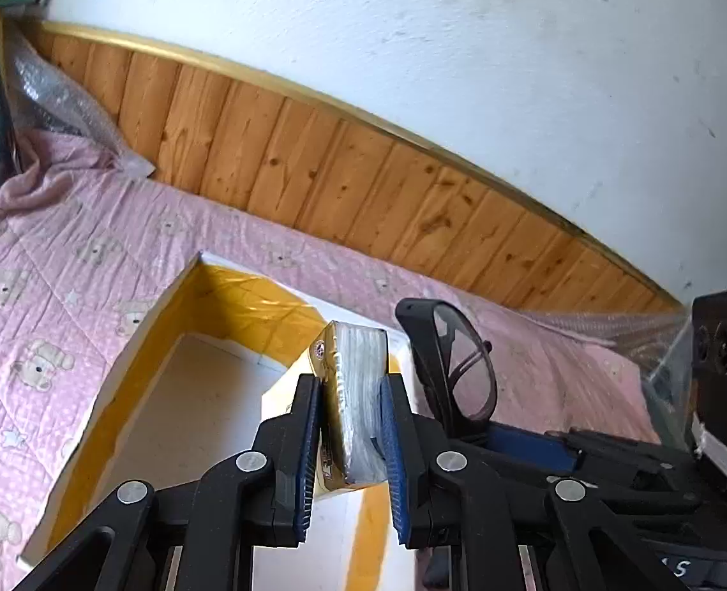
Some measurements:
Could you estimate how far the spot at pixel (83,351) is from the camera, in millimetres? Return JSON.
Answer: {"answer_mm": 327}
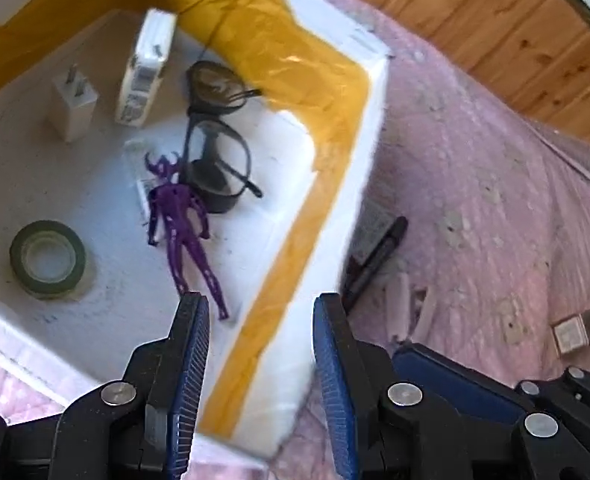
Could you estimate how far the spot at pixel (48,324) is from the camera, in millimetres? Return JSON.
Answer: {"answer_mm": 239}
